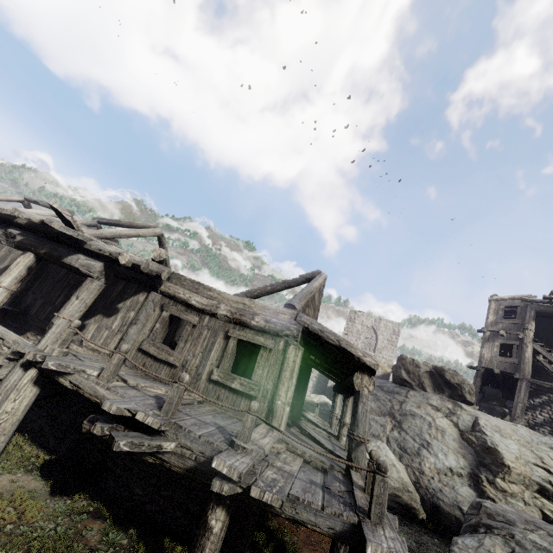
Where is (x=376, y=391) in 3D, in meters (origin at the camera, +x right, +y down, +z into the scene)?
(6.49, 7.50, 17.97)

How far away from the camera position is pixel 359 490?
506 cm

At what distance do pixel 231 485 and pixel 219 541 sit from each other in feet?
3.98

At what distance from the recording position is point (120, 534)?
5.62m

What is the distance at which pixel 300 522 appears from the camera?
4004 mm

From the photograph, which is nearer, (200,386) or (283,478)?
(283,478)

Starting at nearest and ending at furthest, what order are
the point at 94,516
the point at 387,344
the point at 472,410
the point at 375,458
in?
the point at 375,458 < the point at 94,516 < the point at 472,410 < the point at 387,344

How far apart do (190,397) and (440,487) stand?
483 inches

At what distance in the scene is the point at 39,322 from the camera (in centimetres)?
878

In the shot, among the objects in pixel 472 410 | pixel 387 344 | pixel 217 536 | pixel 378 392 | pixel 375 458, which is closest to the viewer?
pixel 217 536

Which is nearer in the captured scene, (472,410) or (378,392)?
(472,410)

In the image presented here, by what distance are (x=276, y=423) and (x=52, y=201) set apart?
24.1ft

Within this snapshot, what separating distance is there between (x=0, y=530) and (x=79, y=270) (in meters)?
4.98

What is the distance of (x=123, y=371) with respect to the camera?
7070mm

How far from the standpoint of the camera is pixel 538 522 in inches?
285

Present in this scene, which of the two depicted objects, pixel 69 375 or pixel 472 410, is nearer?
pixel 69 375

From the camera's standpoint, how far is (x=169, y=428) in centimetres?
479

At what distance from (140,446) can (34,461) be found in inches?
197

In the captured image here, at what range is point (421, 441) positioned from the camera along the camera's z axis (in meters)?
13.8

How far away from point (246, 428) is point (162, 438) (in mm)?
1431

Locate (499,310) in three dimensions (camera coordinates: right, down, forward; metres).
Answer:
(16.17, 2.47, 20.02)

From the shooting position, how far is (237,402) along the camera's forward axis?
278 inches

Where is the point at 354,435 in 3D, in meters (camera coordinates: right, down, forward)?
(1.81, 3.68, 6.39)
